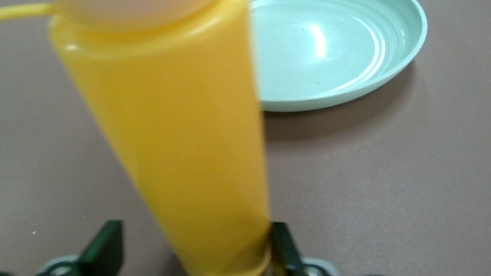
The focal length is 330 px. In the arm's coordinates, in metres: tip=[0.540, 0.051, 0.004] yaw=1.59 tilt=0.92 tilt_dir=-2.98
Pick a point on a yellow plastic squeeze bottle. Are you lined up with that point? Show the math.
Yellow plastic squeeze bottle: at (150, 30)
Where the gripper would land if it went straight down: (198, 235)
Offset right in the picture ≈ 0.015 m, ignoring height (the point only appears left of the landing spot because of the viewpoint)
Offset up in the picture ≈ -0.006 m, ignoring height (the point only appears above the landing spot because of the viewpoint)
Picture right, in the arm's axes = (cos(yaw), sin(yaw)) = (cos(1.59), sin(1.59)) = (-0.019, 1.000)
Picture up, in the arm's axes = (-sin(yaw), cos(yaw)) = (-1.000, -0.019)
Move = offset right * picture right + offset up * picture up = 0.015 * (-0.019, 1.000) + (-0.006) * (-1.000, -0.019) = (0.006, 0.015) m
Goal = tip + move = (0.540, 0.051) + (0.006, 0.015) = (0.546, 0.066) m
Distance to move = sqrt(0.006^2 + 0.015^2) = 0.016 m
Lined up (within 0.02 m)? 0.016 < 0.02, so yes
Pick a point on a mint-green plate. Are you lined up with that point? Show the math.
Mint-green plate: at (338, 32)
Where the gripper would land if it went straight down: (198, 235)
Offset right in the picture ≈ 0.113 m
Offset up in the picture ≈ 0.173 m
Picture right, in the arm's axes = (cos(yaw), sin(yaw)) = (cos(1.59), sin(1.59)) = (-0.019, 1.000)
Picture up, in the arm's axes = (-sin(yaw), cos(yaw)) = (-1.000, -0.019)
Move = offset right * picture right + offset up * picture up = 0.113 * (-0.019, 1.000) + 0.173 * (-1.000, -0.019) = (-0.175, 0.110) m
Goal = tip + move = (0.540, 0.051) + (-0.175, 0.110) = (0.365, 0.161) m
Distance to move = sqrt((-0.175)^2 + 0.110^2) = 0.207 m
Lined up (within 0.02 m)? 0.207 >= 0.02, so no
